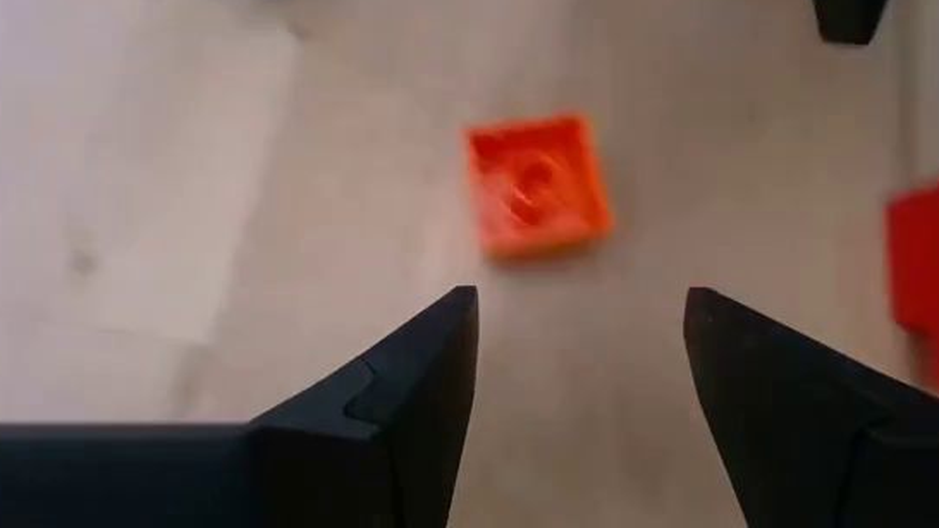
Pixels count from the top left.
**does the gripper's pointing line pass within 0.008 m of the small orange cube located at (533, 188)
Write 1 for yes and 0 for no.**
0

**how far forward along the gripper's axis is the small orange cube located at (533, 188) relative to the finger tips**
Around 0.038 m to go.

